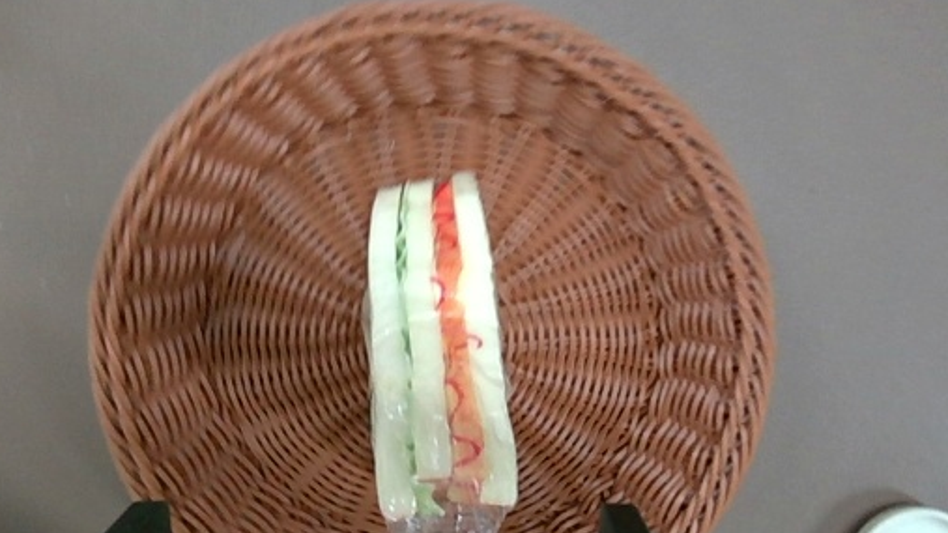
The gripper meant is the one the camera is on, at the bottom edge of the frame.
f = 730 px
- vertical fingertip jog to the basket at x=215, y=199 in wrist frame: 62 mm up.
- the basket at x=215, y=199 lateral position vs fingertips: 91 mm to the left.
- lateral and vertical end effector move to the sandwich at x=434, y=369: 9 mm to the right / 5 mm up.
- the basket at x=215, y=199 distance along gripper axis: 180 mm.
